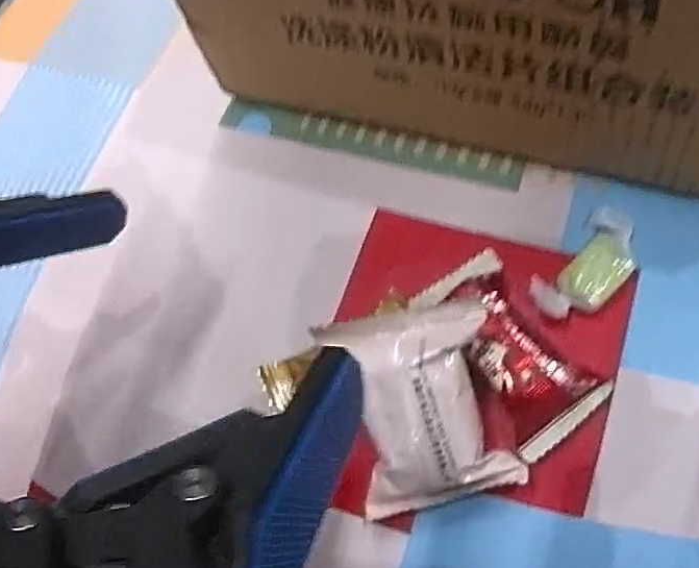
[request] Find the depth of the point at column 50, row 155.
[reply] ~11.6 in.
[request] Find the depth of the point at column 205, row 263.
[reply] ~9.6 in.
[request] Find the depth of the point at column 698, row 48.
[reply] ~5.2 in.
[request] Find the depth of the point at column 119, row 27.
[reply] ~12.5 in.
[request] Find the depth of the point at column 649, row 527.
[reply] ~6.6 in.
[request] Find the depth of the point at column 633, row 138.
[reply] ~7.0 in.
